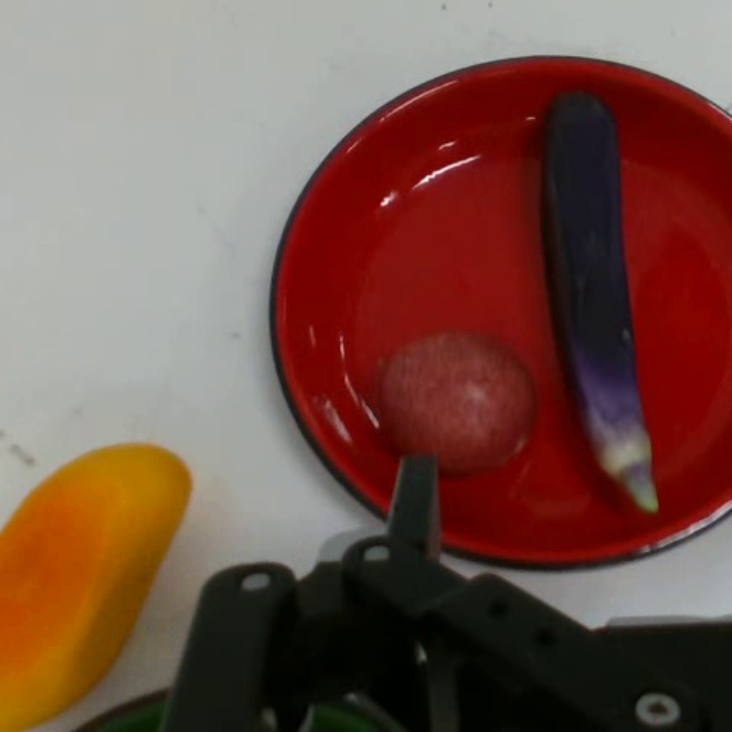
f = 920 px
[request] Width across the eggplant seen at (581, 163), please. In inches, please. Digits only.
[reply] 1.4
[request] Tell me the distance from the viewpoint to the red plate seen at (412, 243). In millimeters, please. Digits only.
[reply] 448
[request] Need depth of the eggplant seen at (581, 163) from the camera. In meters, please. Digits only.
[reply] 0.413
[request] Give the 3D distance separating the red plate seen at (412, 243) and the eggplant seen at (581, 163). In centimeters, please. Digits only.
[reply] 9.1
